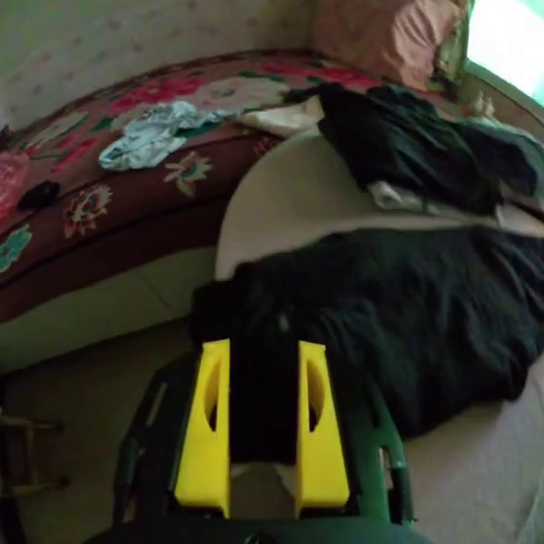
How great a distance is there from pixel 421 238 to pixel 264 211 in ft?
0.812

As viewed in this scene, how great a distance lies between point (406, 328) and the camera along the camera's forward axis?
0.270 meters

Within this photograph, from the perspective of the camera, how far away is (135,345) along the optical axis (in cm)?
110.5

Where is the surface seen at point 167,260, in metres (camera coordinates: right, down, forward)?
(-0.293, -0.041, 0.703)

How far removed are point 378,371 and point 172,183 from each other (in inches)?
22.97

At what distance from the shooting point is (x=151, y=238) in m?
0.609

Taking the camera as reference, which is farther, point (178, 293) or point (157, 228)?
point (178, 293)

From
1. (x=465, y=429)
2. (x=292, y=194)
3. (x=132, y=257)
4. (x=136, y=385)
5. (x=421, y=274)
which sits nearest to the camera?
(x=465, y=429)

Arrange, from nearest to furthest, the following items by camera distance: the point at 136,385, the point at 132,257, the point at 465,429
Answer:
the point at 465,429 → the point at 132,257 → the point at 136,385

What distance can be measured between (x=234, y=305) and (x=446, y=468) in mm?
306

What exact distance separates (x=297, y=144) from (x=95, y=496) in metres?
1.486

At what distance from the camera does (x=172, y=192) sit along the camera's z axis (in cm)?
57.5

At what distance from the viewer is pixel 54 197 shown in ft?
2.062

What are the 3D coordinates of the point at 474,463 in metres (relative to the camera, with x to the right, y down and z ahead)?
(0.252, 0.204, 0.190)

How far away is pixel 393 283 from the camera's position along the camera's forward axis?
302mm

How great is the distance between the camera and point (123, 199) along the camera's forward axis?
1.865ft

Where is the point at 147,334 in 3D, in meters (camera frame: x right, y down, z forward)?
(-0.607, 0.275, 1.134)

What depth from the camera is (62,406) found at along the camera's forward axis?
91.1cm

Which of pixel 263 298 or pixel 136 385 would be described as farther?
pixel 136 385

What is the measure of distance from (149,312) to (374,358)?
0.870 m

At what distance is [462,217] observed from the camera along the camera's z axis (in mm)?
432

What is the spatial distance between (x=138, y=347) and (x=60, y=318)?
46.9 centimetres

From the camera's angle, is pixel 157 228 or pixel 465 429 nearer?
pixel 465 429
